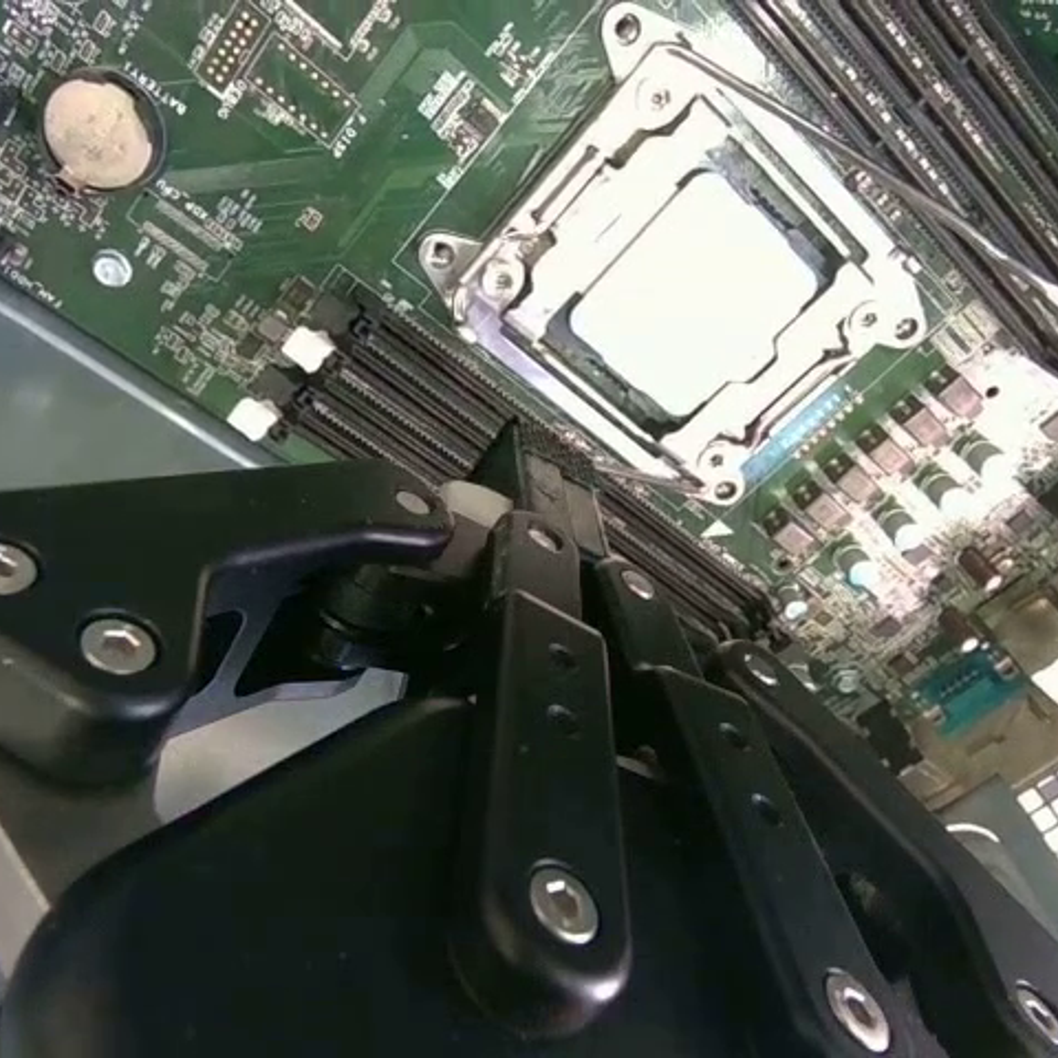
Which direction of camera yaw, left or right, would bring the motherboard at pixel (322, 135) closer to the middle of the image?
Answer:
Left.
Suppose the camera were aimed squarely at the cpu. Which way, right or left, should it pan to center the round coin battery at pixel (104, 124)?
Answer:
Left.
Hauling the round coin battery at pixel (104, 124) over to the cpu, which side of the round coin battery at pixel (104, 124) is the leading side, left or right?
Answer:
Right.
Suppose the robot wants the motherboard at pixel (322, 135) to leave its view as fast as possible. Should it rotate the camera right or left?
Answer:
Right.
